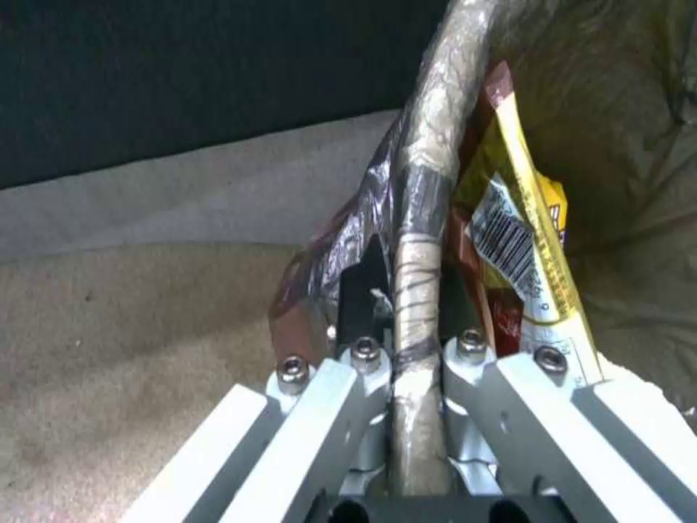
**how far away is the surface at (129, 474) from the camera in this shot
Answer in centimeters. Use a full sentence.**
From the viewpoint of this photo, the surface at (129, 474) is 32.9 cm away.

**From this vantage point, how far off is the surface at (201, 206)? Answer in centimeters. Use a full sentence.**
In camera coordinates, the surface at (201, 206) has a depth of 38.9 cm.

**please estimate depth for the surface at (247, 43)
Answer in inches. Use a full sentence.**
Relative to the camera, the surface at (247, 43) sits at a depth of 9.0 in.

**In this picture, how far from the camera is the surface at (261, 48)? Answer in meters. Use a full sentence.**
Relative to the camera, the surface at (261, 48) sits at a depth of 0.232 m.

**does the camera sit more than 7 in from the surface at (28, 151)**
Yep.

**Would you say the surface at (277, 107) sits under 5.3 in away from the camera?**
Nope.

